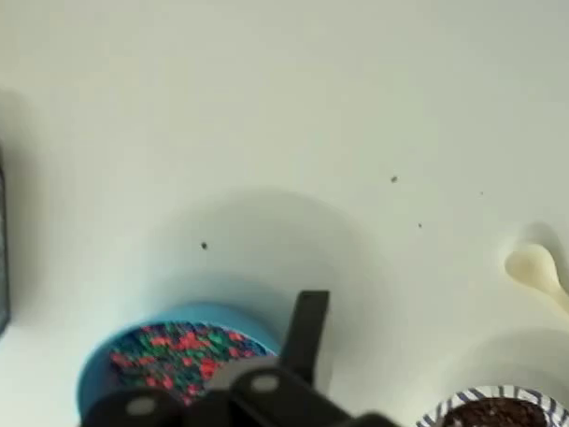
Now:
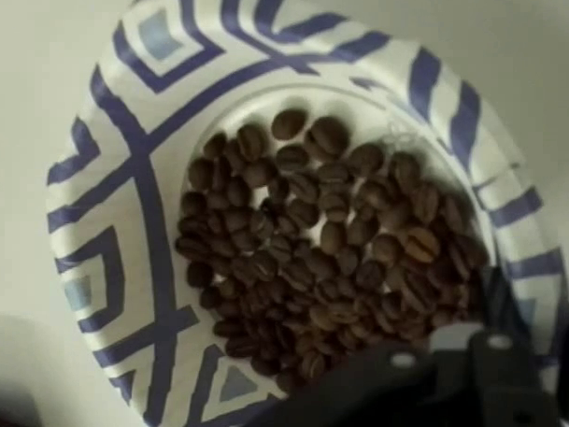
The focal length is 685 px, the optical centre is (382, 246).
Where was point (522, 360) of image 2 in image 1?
on the gripper
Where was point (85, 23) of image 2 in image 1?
out of view
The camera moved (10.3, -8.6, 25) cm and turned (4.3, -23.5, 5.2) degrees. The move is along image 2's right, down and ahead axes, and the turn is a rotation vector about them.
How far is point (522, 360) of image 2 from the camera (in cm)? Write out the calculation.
Match in image 1: it moves with the camera, so can't triangulate
Depth by eye: about 12.1 cm
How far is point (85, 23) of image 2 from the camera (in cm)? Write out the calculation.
Match in image 1: out of view, so can't triangulate
Depth by eye: about 22.2 cm
